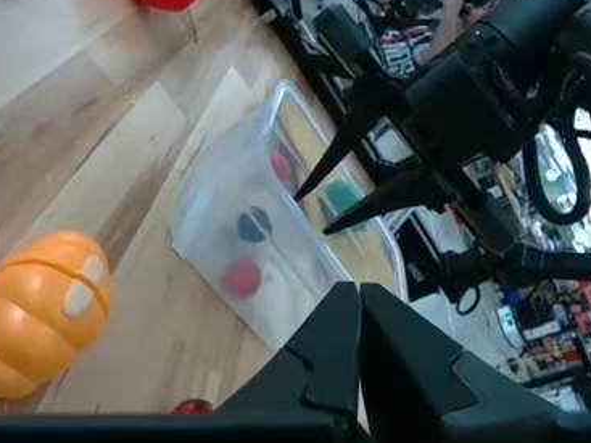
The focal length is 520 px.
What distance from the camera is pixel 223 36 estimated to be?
51.9cm

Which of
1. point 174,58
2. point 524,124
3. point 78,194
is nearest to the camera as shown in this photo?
point 78,194

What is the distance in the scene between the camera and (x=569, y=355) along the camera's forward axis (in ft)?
10.626

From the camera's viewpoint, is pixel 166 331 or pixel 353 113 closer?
pixel 166 331

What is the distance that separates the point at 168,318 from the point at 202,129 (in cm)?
17.1

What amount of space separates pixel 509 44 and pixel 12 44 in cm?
26.5

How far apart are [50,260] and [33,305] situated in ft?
0.063

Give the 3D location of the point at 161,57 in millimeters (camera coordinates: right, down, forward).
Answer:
(-100, -123, 395)

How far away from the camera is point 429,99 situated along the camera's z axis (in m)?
0.292

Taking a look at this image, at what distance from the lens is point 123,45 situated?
355mm

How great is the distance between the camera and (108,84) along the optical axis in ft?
1.062

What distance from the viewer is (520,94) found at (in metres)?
0.294

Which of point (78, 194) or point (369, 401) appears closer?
point (369, 401)

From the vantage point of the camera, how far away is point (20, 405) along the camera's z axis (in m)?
0.195

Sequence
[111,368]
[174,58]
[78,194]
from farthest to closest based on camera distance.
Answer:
[174,58], [78,194], [111,368]

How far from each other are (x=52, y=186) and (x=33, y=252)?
0.190ft

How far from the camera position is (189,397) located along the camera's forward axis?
0.272m

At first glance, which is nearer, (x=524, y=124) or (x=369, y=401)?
(x=369, y=401)

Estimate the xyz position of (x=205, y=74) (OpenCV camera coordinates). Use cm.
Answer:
(-7.6, -12.5, 44.8)

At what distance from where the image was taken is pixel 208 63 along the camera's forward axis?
0.463 metres

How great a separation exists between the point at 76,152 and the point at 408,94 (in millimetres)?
185

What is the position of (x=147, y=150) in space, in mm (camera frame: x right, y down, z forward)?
(-92, -44, 331)

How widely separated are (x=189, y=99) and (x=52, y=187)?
0.580ft
